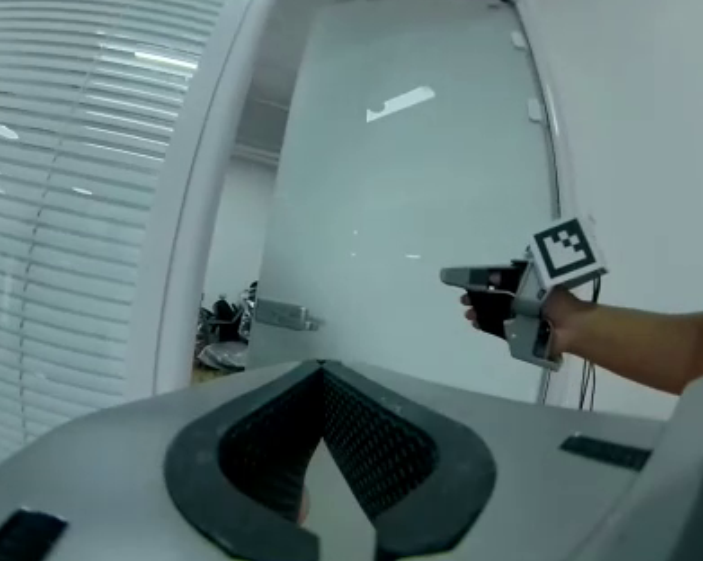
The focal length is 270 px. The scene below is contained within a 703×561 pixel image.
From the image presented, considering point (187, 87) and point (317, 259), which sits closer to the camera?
point (187, 87)

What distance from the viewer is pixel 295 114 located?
32.10 inches

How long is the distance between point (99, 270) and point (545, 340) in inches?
19.75

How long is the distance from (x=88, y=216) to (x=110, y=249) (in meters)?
0.047

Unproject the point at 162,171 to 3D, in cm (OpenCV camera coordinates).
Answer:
(-21.4, -11.9, 24.6)

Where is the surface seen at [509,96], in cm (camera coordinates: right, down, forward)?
(48.8, -51.6, 64.2)

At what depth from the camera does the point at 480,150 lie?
0.654m

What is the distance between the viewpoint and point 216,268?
133.75 inches

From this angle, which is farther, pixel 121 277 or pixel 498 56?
pixel 498 56

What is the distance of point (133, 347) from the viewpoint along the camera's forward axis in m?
0.252

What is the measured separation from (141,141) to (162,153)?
0.110 ft

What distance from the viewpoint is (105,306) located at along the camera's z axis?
0.767 ft

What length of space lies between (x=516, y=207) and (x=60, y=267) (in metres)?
0.885

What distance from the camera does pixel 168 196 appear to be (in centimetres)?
25.0

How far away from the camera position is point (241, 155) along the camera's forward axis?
134.75 inches

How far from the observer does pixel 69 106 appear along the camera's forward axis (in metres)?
0.179

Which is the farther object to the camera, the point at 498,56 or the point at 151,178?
the point at 498,56

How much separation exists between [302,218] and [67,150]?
0.634 meters

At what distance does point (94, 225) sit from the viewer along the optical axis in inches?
8.64

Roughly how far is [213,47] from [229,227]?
11.625 feet

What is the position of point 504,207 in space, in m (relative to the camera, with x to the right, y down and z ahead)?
(0.393, -0.172, 0.641)
